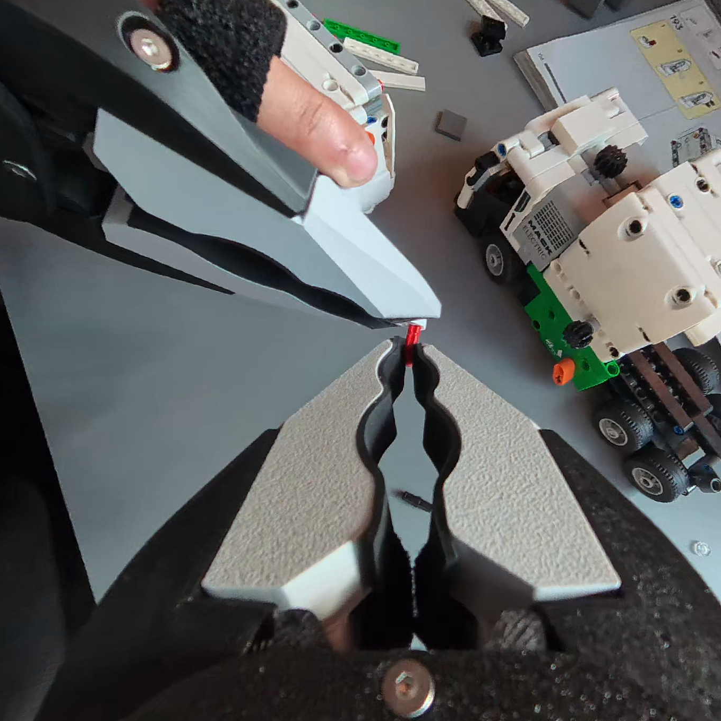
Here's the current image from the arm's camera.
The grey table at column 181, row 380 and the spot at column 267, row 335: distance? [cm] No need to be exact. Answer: 5 centimetres
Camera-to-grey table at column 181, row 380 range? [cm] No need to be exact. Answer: 23 centimetres
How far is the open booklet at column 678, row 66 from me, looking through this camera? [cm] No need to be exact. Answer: 30 centimetres
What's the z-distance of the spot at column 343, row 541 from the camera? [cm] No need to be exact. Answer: 7 centimetres
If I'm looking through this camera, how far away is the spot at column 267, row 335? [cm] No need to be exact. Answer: 24 centimetres
